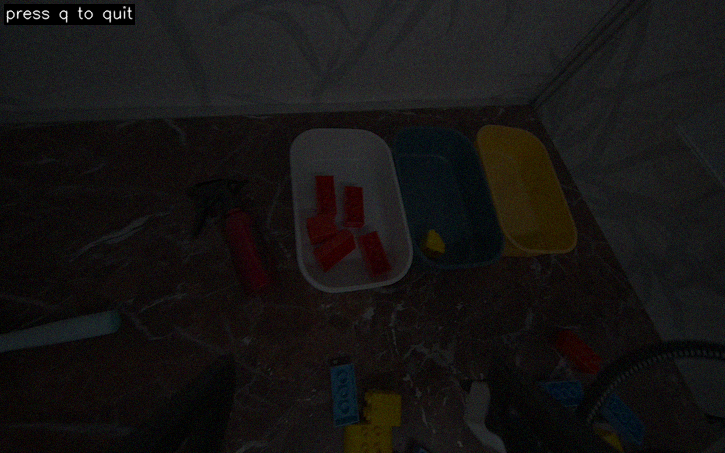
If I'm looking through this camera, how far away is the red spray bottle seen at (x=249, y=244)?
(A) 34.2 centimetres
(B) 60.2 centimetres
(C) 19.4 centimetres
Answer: A
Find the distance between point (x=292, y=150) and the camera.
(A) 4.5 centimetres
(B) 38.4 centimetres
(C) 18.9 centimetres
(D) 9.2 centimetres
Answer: B
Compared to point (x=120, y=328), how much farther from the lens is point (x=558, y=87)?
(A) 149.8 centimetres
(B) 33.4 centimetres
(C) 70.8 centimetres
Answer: B
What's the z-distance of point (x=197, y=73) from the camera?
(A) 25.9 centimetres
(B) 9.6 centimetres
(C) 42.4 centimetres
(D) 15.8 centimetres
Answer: C
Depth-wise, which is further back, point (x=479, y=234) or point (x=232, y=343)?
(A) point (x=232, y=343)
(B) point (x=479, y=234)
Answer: B
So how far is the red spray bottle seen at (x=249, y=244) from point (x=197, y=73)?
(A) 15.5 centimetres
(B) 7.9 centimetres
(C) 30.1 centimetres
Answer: C
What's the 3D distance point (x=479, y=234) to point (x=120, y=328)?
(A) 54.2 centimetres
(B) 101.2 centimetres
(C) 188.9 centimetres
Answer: A
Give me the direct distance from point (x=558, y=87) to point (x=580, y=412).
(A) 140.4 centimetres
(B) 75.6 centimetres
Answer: B
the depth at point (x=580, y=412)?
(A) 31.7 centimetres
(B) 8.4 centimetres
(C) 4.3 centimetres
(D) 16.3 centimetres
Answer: D
